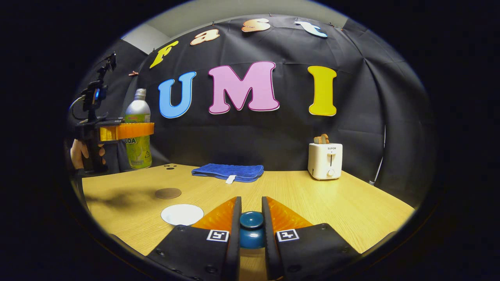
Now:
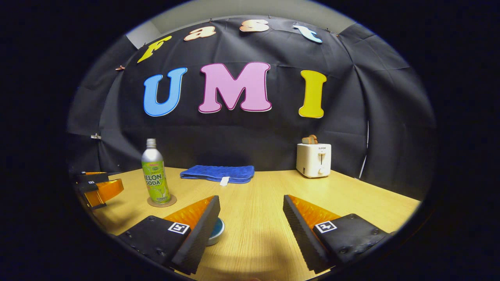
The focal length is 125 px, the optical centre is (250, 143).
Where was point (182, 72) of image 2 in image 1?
[191, 75]
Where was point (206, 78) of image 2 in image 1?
[214, 81]
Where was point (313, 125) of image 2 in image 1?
[325, 123]
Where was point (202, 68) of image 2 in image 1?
[210, 71]
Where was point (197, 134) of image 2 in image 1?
[209, 134]
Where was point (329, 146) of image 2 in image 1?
[340, 146]
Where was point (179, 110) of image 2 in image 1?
[191, 111]
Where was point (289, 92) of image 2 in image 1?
[298, 89]
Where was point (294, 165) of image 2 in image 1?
[306, 165]
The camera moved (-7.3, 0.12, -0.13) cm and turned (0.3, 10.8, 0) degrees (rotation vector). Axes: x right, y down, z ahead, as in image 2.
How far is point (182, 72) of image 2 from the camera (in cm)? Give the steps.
Match in image 1: (191, 75)
Lens distortion: too large to triangulate
Estimated depth ~ 53.5 cm
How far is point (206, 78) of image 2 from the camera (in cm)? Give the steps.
Match in image 1: (214, 81)
Lens distortion: too large to triangulate
Estimated depth ~ 55.9 cm
